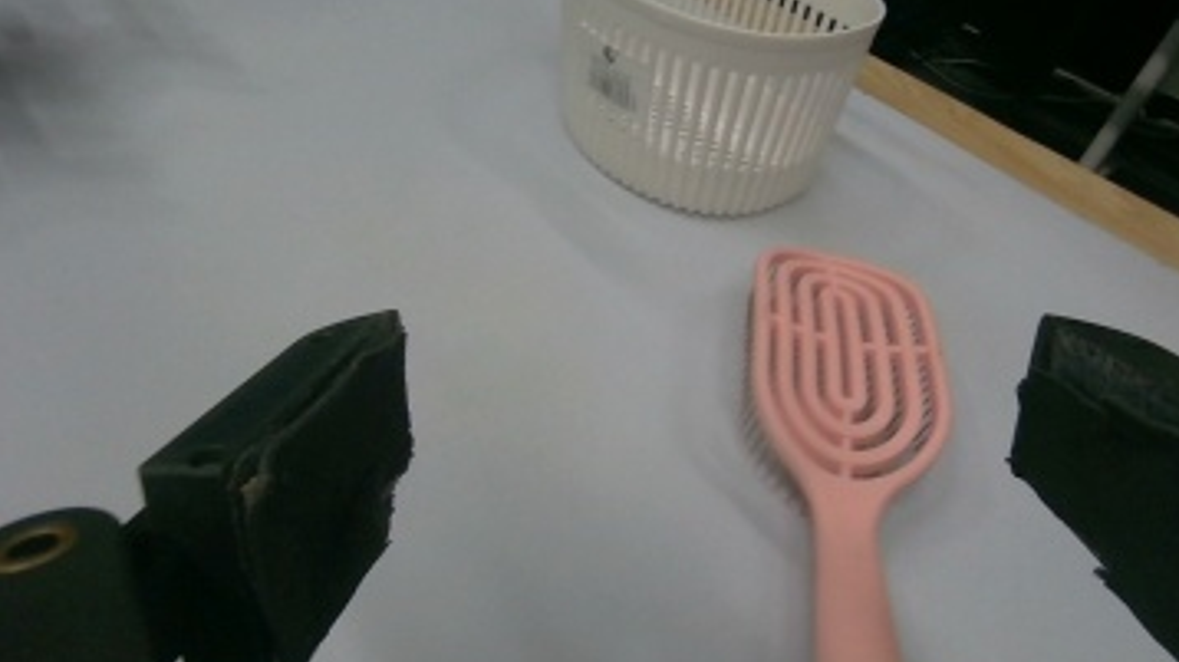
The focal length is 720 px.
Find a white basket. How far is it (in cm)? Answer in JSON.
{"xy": [719, 34], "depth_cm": 28.8}
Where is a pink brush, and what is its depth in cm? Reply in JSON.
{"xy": [851, 390], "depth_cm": 25.6}
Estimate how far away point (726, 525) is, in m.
0.247
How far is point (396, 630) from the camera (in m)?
0.209
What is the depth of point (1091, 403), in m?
0.076
